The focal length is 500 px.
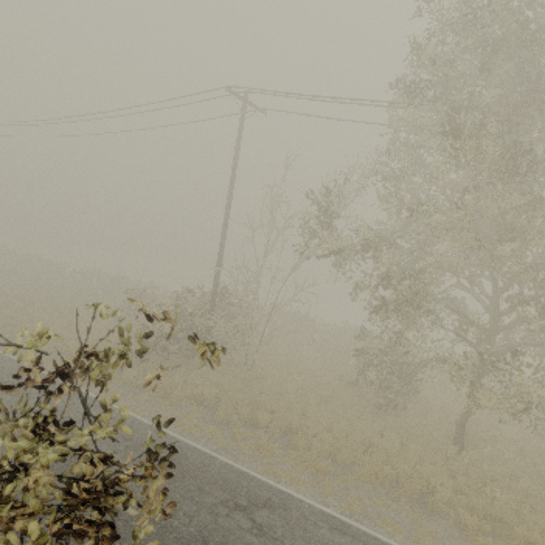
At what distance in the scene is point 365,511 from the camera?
12060 mm

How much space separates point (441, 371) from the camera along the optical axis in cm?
1815

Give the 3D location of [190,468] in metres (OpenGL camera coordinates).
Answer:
(-2.16, -5.20, -12.67)

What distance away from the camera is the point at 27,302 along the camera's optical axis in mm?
30152

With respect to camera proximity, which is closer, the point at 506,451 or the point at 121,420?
the point at 121,420

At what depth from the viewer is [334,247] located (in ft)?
52.3

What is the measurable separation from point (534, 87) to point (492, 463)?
463 inches

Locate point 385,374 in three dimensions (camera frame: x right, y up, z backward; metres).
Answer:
(4.37, -4.04, -18.76)

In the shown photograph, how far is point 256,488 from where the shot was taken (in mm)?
12140

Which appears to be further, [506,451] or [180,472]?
[506,451]

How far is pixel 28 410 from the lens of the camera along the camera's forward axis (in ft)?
15.3

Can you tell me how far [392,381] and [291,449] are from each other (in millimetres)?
5488

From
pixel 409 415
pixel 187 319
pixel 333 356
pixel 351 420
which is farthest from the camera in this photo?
pixel 333 356

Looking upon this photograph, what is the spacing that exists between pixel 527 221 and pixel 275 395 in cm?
1128

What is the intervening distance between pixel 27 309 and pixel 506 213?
25792 mm

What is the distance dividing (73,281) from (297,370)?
22.1 meters

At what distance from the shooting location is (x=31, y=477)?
131 inches

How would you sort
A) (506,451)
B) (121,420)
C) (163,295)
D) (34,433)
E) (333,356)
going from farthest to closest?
(163,295) > (333,356) > (506,451) > (121,420) > (34,433)

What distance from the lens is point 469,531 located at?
37.9ft

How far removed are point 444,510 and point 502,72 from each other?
10830 mm

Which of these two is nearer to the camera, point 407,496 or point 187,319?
point 407,496
